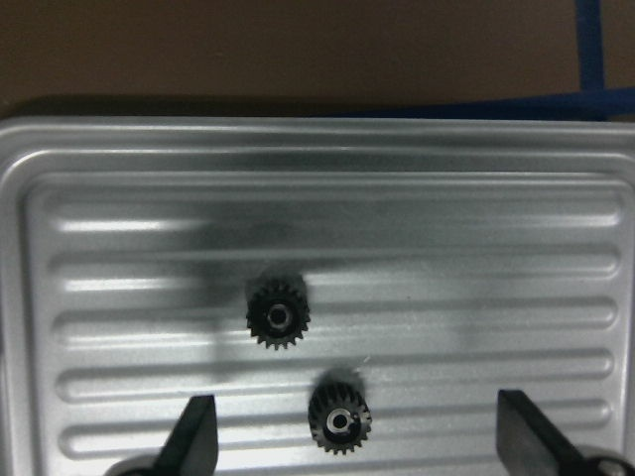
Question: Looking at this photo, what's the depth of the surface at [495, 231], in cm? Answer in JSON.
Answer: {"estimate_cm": 17.1}

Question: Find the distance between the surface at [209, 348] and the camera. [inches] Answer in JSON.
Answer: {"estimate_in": 6.4}

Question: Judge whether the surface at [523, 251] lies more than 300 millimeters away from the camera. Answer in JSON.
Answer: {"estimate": false}

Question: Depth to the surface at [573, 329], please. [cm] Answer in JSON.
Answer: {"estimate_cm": 17.8}

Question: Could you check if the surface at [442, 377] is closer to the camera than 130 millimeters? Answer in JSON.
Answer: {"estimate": false}

